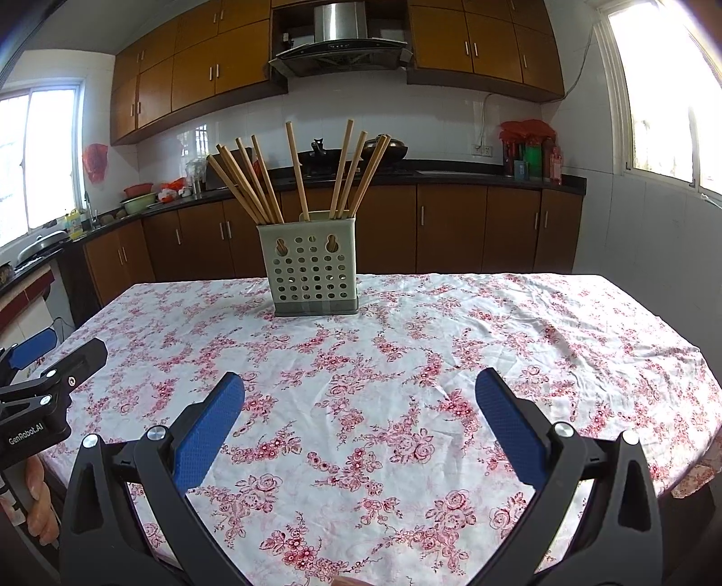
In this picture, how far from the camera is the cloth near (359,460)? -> 19.7 cm
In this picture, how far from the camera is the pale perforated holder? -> 37.2 cm
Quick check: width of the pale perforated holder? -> 12.7 cm
